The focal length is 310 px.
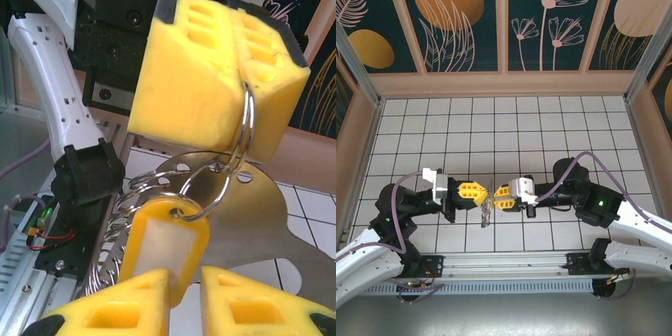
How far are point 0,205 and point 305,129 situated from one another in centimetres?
65.4

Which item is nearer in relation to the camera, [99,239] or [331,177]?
[99,239]

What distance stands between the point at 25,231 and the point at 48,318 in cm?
44.7

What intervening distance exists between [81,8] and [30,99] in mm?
490

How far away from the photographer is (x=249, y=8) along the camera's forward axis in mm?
119

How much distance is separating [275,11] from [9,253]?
2.012 ft

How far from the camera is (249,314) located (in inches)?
2.78

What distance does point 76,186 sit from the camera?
1.265 feet

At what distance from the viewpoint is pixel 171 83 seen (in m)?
0.081

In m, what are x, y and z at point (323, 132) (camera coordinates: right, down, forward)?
(0.375, -0.084, 0.717)

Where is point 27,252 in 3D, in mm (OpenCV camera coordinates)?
(-200, 120, 436)

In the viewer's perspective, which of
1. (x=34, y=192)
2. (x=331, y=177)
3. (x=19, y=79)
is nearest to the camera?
(x=34, y=192)

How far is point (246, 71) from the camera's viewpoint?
77 millimetres

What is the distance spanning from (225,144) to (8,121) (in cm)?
68.5

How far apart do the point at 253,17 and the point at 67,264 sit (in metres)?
0.407

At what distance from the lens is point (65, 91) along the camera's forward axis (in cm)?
40.2

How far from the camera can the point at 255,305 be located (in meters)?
0.069

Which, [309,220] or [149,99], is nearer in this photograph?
[149,99]

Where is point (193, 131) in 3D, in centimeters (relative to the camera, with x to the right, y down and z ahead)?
(0.6, -0.9, 7.9)

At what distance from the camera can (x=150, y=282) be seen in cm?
8.0

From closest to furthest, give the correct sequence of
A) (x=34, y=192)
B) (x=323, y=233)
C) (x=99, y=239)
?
(x=99, y=239), (x=34, y=192), (x=323, y=233)

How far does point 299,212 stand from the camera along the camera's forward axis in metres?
0.651

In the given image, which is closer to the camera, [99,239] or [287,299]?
[287,299]
